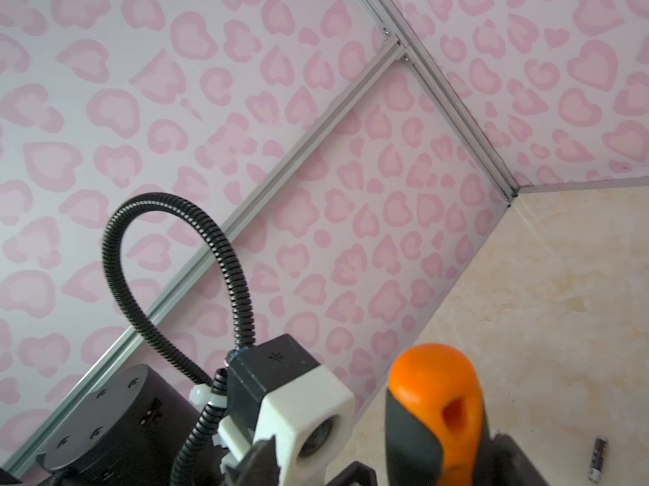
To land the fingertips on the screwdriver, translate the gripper 0.5 inches to the right, 0.9 inches up and 0.4 inches back.
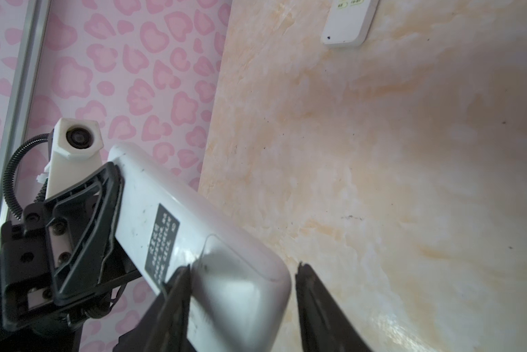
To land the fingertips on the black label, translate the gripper 1.4 inches to the left, 0.2 inches up and 0.8 inches forward.
